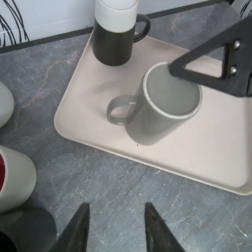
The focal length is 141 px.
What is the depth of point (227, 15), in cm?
41.0
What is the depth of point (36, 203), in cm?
22.0
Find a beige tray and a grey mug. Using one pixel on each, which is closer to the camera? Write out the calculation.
Beige tray: pixel (201, 157), depth ≈ 26.9 cm
Grey mug: pixel (154, 118), depth ≈ 17.2 cm
Comparison: 17.2 < 26.9
Closer: grey mug
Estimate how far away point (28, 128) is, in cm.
25.2
